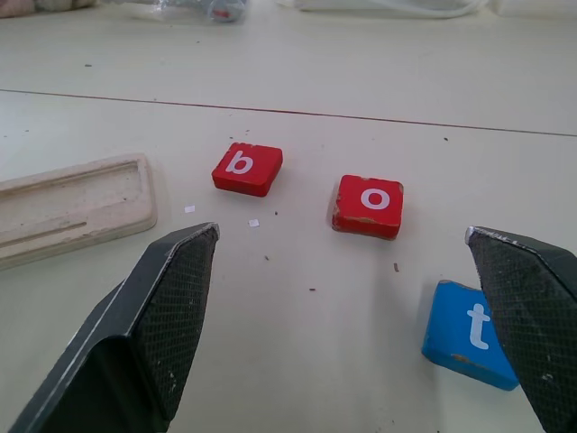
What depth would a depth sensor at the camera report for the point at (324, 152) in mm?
189 mm

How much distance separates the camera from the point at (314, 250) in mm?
147 mm

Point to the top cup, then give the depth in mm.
No top cup in view, so I can't say.

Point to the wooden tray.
(72, 207)

